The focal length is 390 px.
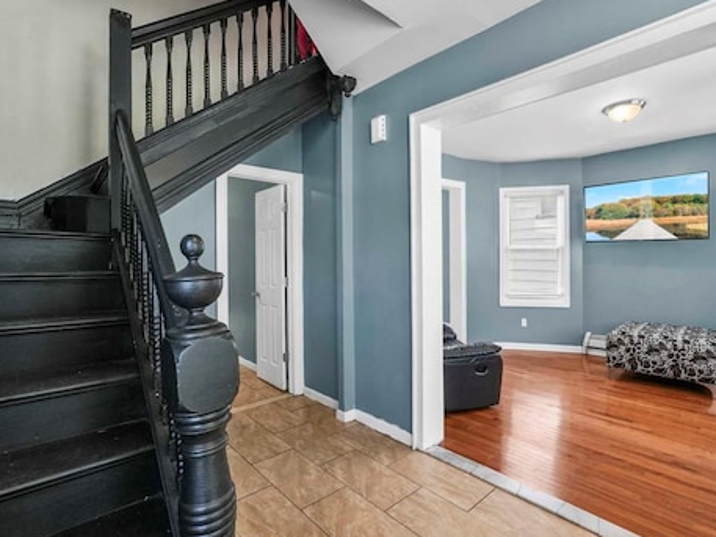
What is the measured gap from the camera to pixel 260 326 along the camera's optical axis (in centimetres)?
415

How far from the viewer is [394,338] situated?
273 centimetres

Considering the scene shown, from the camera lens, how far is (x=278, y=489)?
2198 mm

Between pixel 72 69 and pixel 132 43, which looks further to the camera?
pixel 72 69

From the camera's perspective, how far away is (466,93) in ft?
7.12

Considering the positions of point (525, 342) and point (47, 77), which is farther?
point (525, 342)

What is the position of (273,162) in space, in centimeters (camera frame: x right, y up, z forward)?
(-74, 96, 352)

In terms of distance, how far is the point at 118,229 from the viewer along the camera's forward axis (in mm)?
1920

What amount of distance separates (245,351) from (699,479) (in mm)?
4284

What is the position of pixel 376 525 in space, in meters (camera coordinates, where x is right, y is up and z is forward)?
(0.10, -1.23, 1.86)

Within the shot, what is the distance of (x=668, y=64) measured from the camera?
2.55 metres

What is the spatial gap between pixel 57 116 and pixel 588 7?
3.29m

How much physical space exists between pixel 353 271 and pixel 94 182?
5.87 feet

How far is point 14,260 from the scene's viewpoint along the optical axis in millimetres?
1731

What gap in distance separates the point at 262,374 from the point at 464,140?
3430mm

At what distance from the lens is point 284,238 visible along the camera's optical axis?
3722mm

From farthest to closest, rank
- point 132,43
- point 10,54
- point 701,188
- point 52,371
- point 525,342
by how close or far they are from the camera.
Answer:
1. point 525,342
2. point 701,188
3. point 10,54
4. point 132,43
5. point 52,371

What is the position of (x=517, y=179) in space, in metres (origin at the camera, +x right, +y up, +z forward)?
(2.27, 1.26, 5.27)

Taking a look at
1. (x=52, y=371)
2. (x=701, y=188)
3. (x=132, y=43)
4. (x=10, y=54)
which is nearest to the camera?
(x=52, y=371)

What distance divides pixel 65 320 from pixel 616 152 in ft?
18.4

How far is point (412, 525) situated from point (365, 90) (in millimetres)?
2786

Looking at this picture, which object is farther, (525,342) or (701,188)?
(525,342)

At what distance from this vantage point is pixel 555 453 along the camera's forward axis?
246 cm
